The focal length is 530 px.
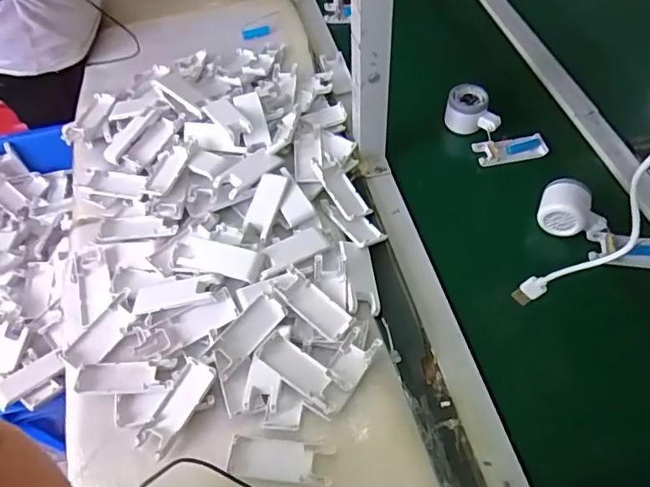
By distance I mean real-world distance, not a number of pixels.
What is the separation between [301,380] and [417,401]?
128mm

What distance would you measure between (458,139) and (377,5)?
0.914ft

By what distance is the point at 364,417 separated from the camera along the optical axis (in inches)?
21.55

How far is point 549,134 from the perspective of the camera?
0.78 metres

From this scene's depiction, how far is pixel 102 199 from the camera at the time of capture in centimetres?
72.2

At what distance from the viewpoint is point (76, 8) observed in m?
0.88

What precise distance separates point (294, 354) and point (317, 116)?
37.9 centimetres

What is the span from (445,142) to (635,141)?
11.23 inches

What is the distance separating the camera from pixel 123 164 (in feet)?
2.48

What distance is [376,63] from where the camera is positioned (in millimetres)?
647

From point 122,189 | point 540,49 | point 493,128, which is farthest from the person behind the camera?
point 540,49

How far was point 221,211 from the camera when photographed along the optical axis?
0.72 meters

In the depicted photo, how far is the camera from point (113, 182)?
733 mm

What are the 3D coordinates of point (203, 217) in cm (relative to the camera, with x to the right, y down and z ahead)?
(-15.9, -3.4, 69.4)

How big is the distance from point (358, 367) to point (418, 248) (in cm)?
20.2

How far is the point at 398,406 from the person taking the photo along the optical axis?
556 millimetres

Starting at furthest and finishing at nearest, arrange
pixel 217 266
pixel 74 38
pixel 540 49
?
pixel 540 49
pixel 74 38
pixel 217 266

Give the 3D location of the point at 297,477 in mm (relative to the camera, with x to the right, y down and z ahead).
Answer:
(-27, 227, 512)

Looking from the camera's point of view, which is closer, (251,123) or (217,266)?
(217,266)

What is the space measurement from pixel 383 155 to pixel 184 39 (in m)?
0.53

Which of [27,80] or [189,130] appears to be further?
[27,80]

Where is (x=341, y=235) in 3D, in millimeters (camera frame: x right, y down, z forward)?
(22, -11, 684)

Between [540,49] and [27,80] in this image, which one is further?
[540,49]
